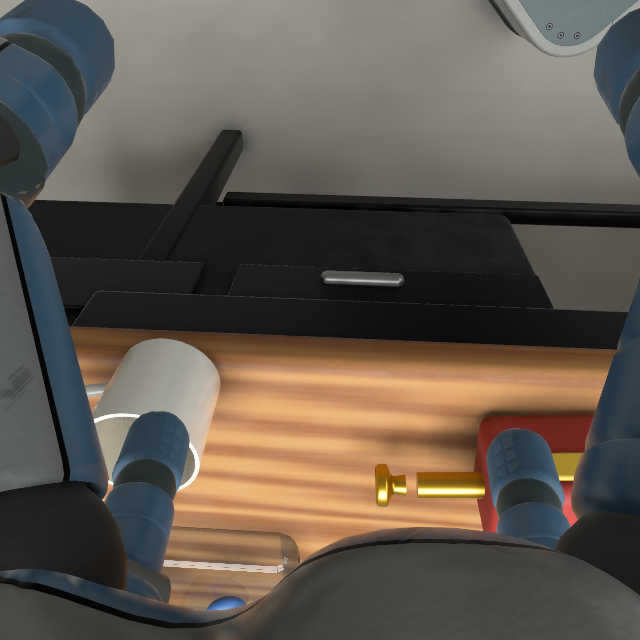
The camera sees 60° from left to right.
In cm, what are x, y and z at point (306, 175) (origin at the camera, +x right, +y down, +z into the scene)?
(-2.8, -29.8, 113.8)

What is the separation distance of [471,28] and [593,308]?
0.691 meters

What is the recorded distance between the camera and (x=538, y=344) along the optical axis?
20.40 inches

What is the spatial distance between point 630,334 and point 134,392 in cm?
37.8

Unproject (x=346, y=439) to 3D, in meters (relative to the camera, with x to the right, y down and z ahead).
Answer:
(0.025, 0.112, 0.515)

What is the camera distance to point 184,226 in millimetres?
749

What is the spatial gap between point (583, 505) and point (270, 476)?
1.713 ft

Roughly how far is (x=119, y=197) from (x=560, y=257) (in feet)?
3.187

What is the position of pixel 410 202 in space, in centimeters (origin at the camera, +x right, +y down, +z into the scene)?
(15.4, -20.0, 94.0)

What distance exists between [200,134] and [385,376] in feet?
2.671

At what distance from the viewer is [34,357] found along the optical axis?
0.189 feet

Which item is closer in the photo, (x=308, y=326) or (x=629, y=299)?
(x=308, y=326)

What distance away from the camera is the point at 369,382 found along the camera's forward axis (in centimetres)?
47.1

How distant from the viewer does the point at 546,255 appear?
3.982ft

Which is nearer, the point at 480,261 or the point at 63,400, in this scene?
the point at 63,400

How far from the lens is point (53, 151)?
0.291 feet

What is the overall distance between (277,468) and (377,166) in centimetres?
75.0

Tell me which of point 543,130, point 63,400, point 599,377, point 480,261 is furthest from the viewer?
point 543,130

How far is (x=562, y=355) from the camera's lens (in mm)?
474

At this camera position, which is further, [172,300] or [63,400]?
[172,300]

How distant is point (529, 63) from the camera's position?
0.990 m

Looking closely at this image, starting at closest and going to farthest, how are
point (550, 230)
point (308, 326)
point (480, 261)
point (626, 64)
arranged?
point (626, 64) → point (308, 326) → point (480, 261) → point (550, 230)

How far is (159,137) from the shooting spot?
110.9cm
